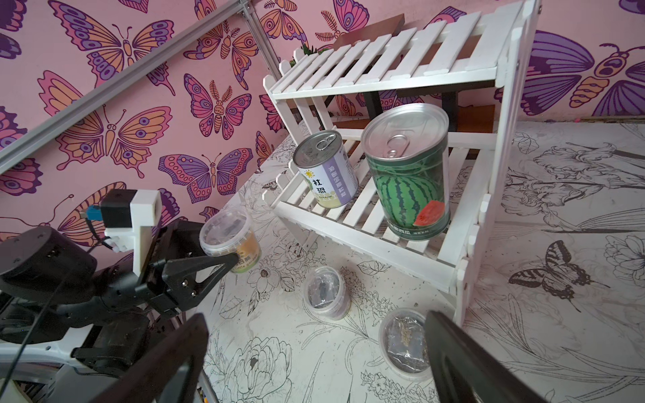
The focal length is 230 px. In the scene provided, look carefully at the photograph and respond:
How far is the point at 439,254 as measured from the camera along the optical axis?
24.1 cm

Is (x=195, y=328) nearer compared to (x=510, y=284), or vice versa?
(x=195, y=328)

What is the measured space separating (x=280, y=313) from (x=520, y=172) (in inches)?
19.45

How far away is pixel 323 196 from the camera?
0.333 meters

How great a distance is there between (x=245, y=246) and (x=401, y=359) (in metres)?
0.225

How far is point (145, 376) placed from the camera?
6.4 cm

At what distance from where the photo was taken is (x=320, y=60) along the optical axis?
0.335 metres

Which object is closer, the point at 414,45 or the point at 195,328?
the point at 195,328

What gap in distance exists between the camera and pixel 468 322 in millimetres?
303

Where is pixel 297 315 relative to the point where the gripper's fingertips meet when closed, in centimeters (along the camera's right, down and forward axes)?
(-3.6, 14.8, 31.4)

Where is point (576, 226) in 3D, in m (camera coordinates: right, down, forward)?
(0.364, 0.038, 0.317)

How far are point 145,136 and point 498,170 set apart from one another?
0.769 metres

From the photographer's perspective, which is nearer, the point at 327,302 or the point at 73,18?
the point at 327,302

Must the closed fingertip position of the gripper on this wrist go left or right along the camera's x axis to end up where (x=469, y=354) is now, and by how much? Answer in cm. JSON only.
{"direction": "right", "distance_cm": 4.7}

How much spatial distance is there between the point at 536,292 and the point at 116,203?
504 millimetres

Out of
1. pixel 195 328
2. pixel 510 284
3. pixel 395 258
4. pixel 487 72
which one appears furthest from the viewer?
pixel 510 284

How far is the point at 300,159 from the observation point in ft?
1.045

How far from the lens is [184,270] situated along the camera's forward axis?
0.842 feet

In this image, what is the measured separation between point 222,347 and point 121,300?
0.231m

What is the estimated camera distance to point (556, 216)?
1.102 feet

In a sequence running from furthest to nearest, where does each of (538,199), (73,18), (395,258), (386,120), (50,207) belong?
(50,207) > (73,18) > (538,199) > (395,258) > (386,120)

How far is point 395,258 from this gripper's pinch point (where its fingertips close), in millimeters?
176

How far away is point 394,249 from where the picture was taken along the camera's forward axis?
25.6 centimetres

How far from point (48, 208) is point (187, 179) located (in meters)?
0.300

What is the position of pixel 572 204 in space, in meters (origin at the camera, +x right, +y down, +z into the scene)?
(0.379, 0.009, 0.336)

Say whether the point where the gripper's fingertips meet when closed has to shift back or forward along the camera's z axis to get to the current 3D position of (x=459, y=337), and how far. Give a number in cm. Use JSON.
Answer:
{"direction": "back", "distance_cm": 1.8}

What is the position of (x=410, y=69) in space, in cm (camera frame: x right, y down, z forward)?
(8.6, -11.0, 20.8)
